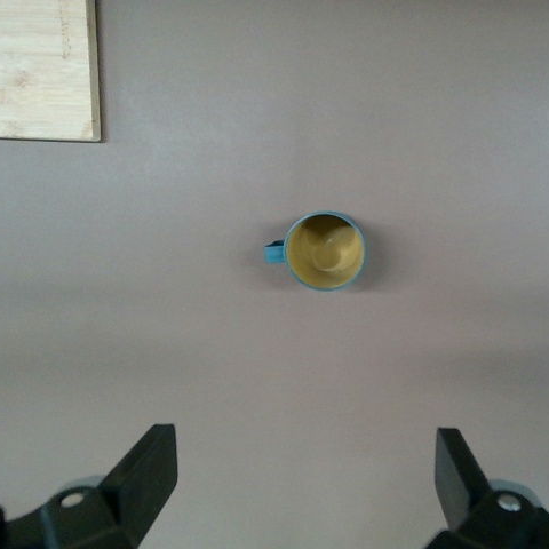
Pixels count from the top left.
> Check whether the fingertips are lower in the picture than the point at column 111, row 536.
No.
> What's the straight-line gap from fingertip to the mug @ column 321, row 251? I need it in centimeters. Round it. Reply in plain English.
Measured at the fingertips, my distance to the mug @ column 321, row 251 is 39 centimetres.
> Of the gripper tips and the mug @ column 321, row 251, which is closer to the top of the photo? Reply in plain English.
The mug @ column 321, row 251 is closer to the top edge than the gripper tips.
